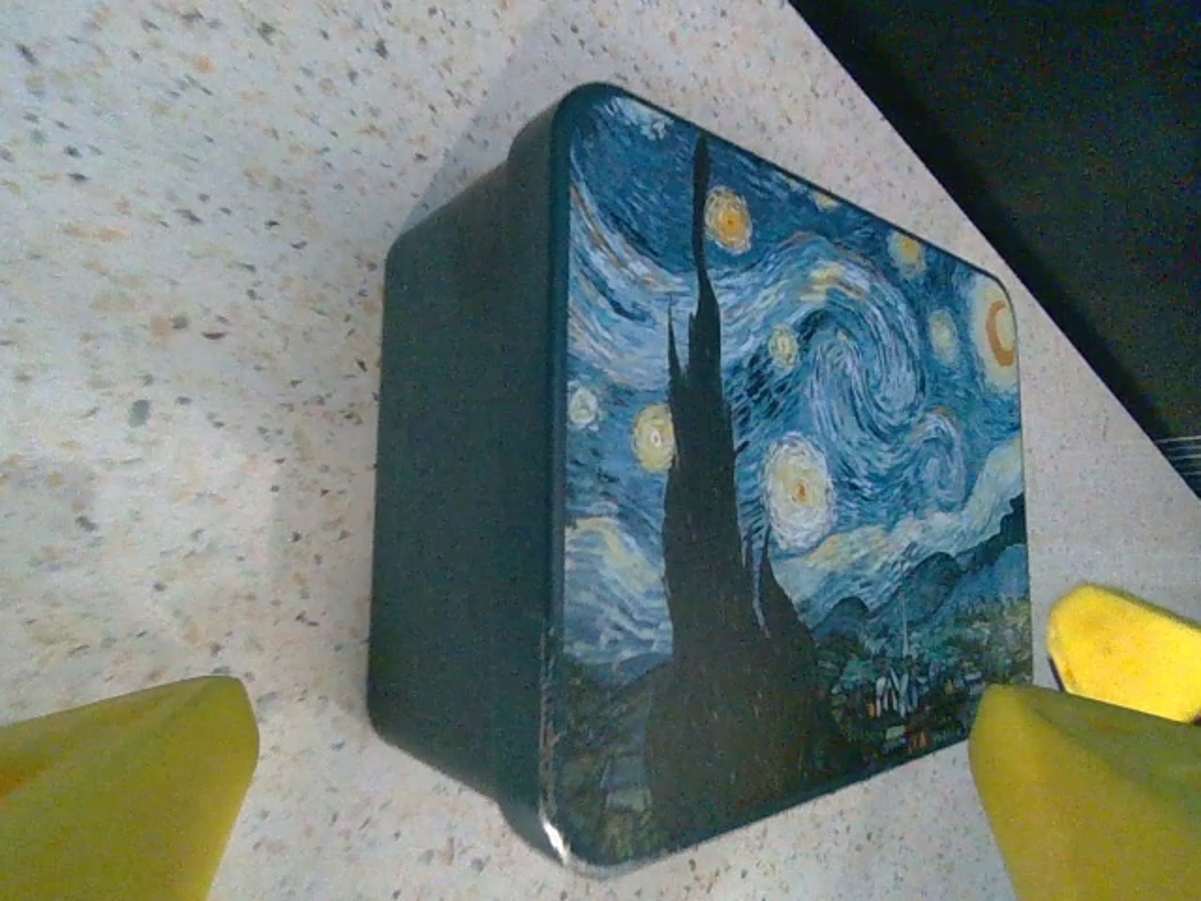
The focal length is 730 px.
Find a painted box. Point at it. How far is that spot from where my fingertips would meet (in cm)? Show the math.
Where the fingertips would meet: at (610, 717), depth: about 9.3 cm
Painted box: at (702, 580), depth: about 12.8 cm
Forward = object depth - fingertip depth = 12.8 - 9.3 = 3.5 cm
Right of the fingertips: about 1.7 cm
Down from the fingertips: about -1.1 cm
Distance = sqrt(forward^2 + right^2 + down^2) = sqrt(3.5^2 + 1.7^2 + (-1.1)^2) = 4.0 cm
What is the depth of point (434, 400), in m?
0.145
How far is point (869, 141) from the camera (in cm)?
32.8
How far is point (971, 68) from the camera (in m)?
0.329
